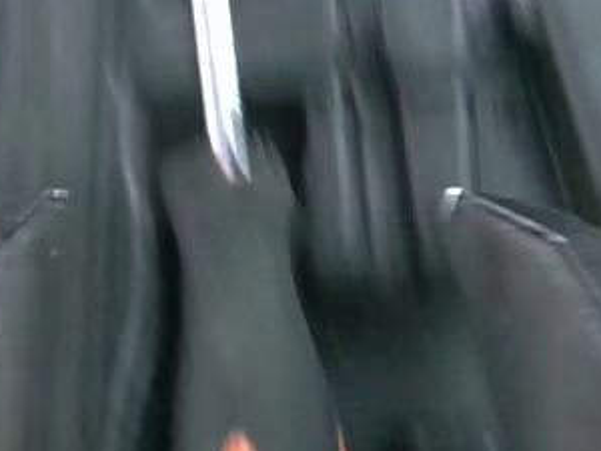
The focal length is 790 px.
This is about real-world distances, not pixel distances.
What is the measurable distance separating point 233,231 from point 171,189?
1.2cm

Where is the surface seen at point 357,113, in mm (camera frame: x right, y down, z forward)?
(8, -17, 119)

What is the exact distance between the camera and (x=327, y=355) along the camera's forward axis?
0.368ft

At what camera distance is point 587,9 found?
121 millimetres

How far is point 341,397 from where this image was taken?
110 millimetres

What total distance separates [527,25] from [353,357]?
57 mm

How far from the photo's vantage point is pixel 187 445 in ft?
0.353

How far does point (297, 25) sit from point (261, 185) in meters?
0.028

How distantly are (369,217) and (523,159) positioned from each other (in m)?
0.024

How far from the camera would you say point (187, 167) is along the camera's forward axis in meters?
0.118

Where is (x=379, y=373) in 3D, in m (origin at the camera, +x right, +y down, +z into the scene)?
(0.010, 0.020, 0.110)

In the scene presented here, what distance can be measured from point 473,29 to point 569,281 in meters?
0.058

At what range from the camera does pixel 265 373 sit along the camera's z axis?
0.108m

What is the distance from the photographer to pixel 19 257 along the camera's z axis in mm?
83

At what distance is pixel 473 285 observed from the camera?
10.7cm

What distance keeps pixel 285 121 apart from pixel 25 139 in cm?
4.1

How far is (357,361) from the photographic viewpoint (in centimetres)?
11.1

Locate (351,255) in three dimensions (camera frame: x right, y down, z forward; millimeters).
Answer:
(7, 4, 115)
